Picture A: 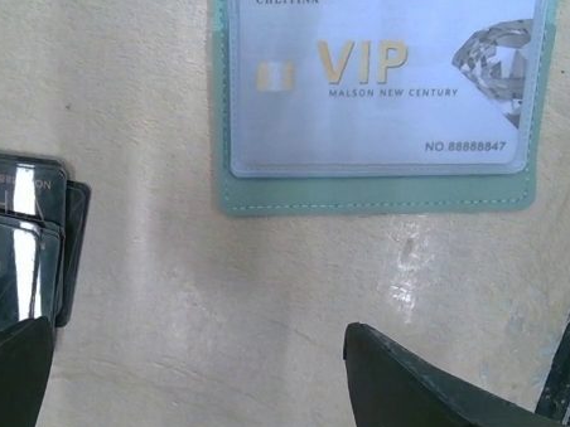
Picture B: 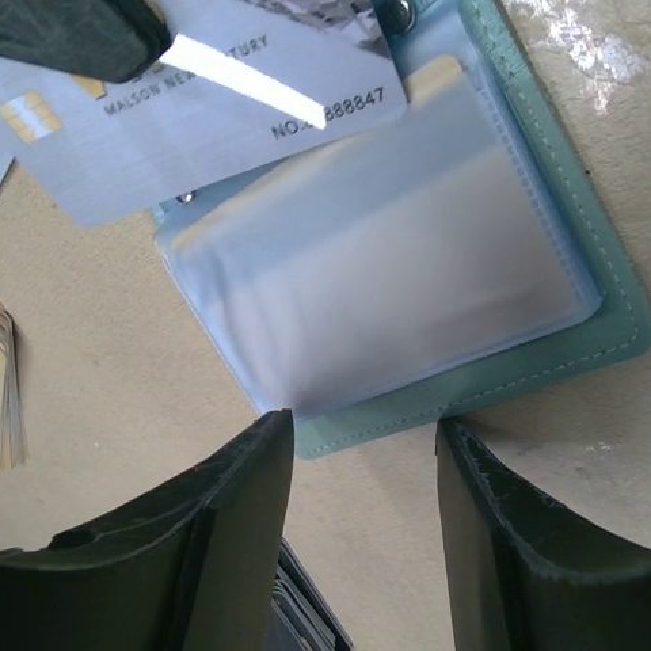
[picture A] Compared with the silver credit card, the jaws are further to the left in the image.
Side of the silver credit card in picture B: left.
